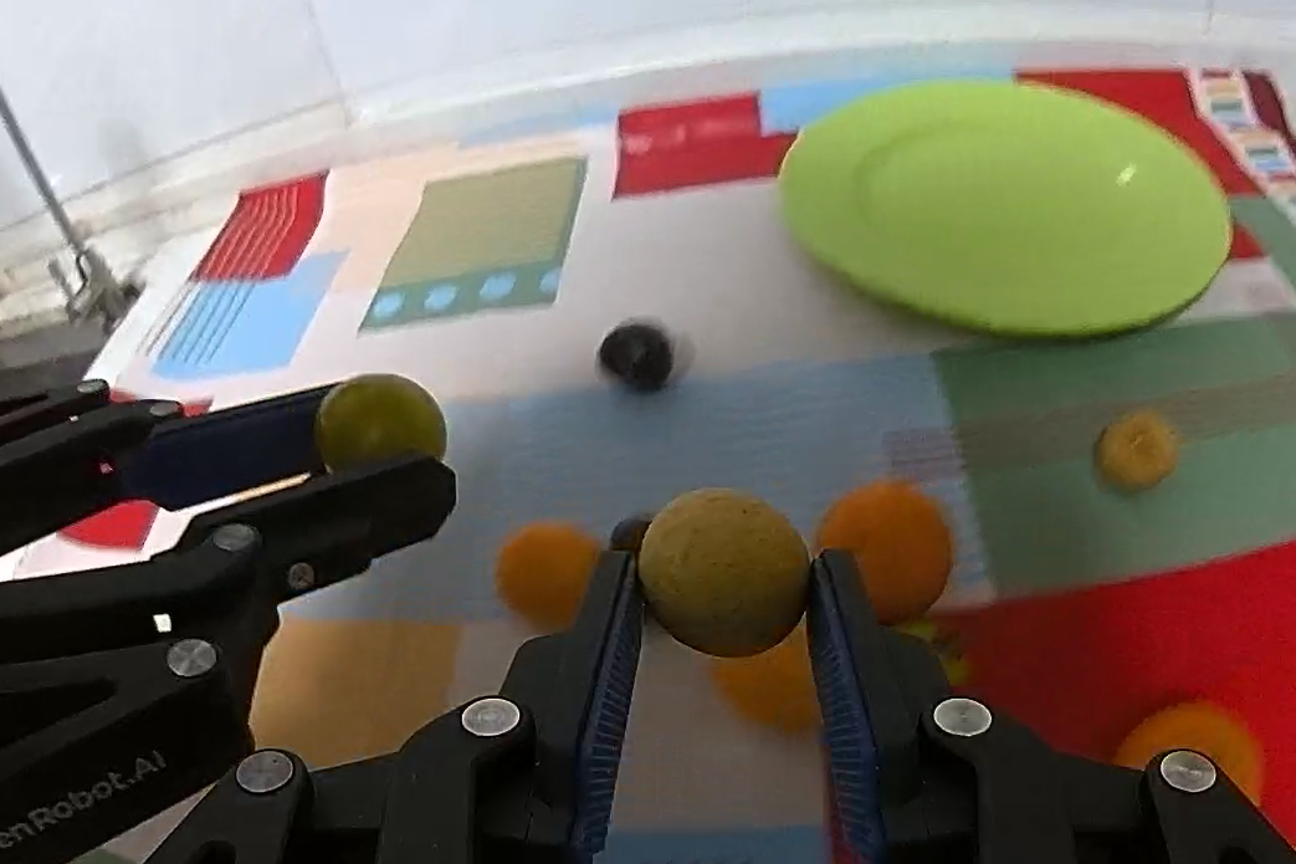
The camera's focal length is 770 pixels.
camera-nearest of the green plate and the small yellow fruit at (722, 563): The small yellow fruit.
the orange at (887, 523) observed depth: 20 cm.
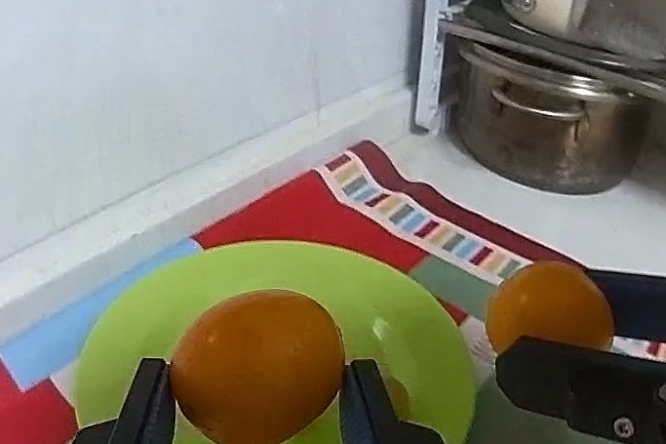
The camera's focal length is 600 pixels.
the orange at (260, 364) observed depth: 11 cm.
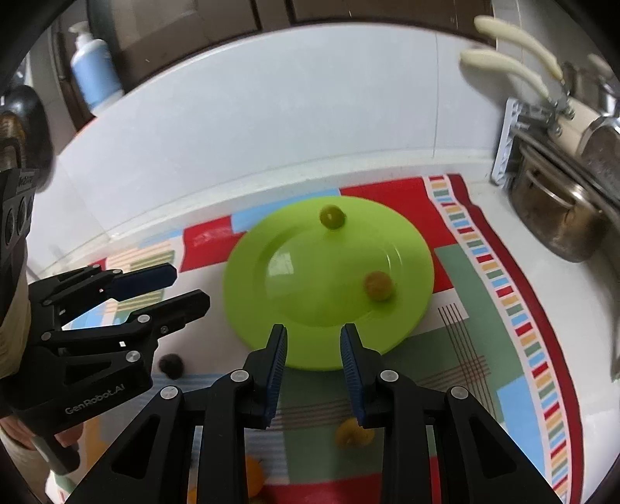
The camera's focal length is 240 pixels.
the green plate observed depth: 26 cm.
